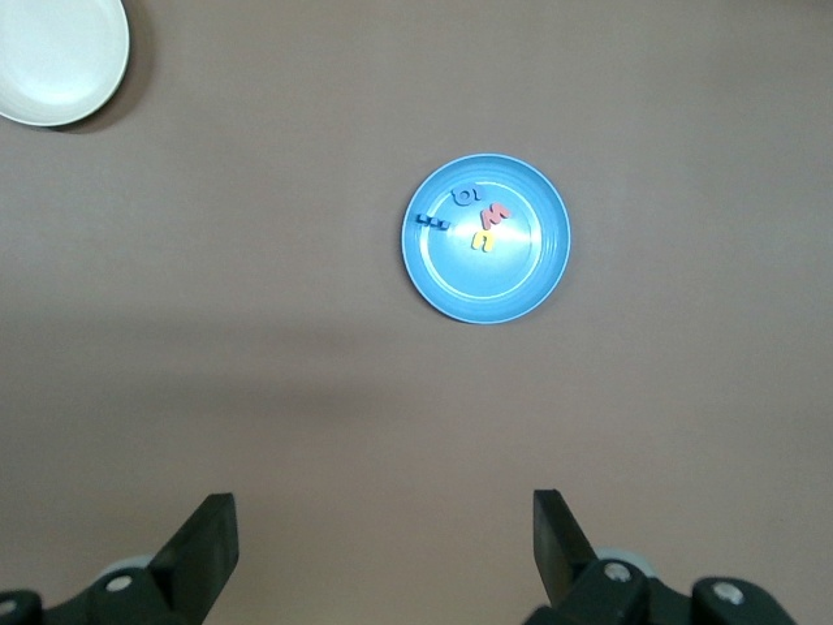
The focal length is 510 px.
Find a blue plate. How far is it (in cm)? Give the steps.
Pixel: (487, 224)
Opposite edges: (486, 154), (486, 323)
Apparent size = 323 - 154 = 169 px
True size: about 19.7 cm
Depth = focal length * true size / apparent size = 510 * 19.7 / 169 = 59.4 cm
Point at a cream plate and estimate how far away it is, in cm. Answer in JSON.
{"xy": [65, 48], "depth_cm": 57.1}
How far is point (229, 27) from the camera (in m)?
0.578
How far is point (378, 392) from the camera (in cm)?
62.4
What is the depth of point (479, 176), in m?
0.595
